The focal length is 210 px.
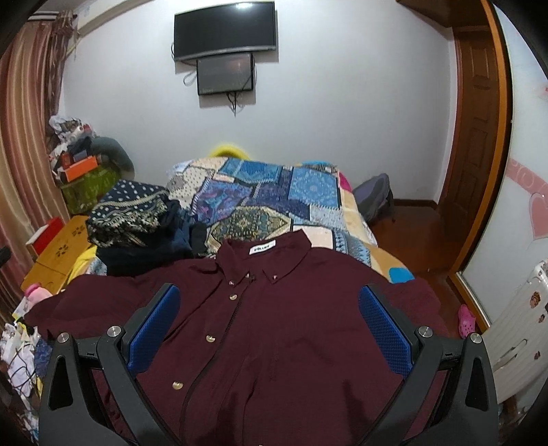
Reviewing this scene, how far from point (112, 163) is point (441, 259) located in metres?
2.666

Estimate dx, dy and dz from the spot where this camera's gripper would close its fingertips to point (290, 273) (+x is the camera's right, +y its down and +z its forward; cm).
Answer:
(4.0, 4.6, 23.8)

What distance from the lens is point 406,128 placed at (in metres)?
1.370

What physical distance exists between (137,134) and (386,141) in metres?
2.064

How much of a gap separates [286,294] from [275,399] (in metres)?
0.175

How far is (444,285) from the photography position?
3.025 ft

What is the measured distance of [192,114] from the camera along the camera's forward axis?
4.449ft

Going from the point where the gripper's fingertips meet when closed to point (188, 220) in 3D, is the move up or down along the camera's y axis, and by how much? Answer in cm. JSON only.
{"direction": "up", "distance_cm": 5.5}

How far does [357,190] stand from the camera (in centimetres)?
152.2

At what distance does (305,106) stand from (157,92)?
113.2 cm

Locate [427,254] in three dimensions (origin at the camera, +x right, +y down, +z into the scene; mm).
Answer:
(1141, 201, 1183)

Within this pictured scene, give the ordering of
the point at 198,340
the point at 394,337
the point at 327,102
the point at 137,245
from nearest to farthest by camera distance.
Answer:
the point at 394,337 < the point at 198,340 < the point at 137,245 < the point at 327,102

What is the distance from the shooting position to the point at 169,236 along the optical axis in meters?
0.439

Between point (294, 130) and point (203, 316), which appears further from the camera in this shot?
point (294, 130)

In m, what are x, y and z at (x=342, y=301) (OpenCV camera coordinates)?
(0.110, 0.110, 0.283)

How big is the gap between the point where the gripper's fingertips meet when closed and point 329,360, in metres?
0.150

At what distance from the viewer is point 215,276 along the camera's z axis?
0.402 meters

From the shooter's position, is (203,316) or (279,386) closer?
(279,386)

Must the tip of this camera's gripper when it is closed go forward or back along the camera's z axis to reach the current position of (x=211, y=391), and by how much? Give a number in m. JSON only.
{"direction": "forward", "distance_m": 0.036}

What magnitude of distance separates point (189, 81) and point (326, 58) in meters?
1.013

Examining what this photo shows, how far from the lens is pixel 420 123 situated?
1.327m

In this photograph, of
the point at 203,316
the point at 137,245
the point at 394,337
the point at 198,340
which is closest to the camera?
the point at 394,337

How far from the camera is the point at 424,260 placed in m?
1.139

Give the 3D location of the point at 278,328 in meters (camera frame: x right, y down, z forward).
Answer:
(0.015, 0.133, 0.253)

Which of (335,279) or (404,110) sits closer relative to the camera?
(335,279)

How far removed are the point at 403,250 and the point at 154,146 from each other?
2051mm

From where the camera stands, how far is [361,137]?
1.458 metres
